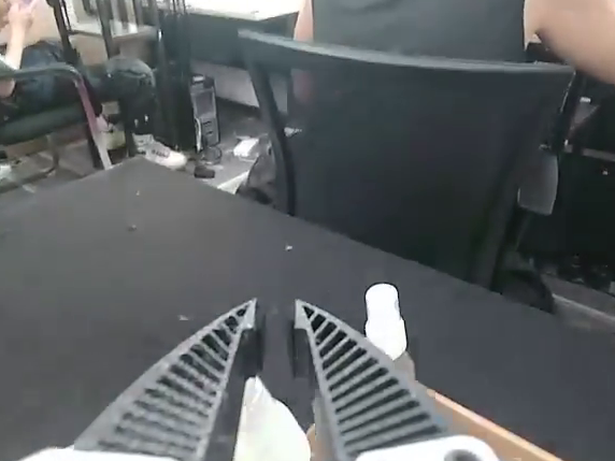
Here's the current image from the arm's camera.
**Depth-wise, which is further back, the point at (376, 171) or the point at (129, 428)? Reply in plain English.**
Seen from the camera, of the point at (376, 171) and the point at (129, 428) the further one is the point at (376, 171).

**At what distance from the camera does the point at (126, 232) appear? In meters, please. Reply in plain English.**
In camera coordinates, the point at (126, 232) has a depth of 0.57 m.

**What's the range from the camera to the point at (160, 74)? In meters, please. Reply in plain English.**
From the viewpoint of this photo, the point at (160, 74) is 2.05 m away.

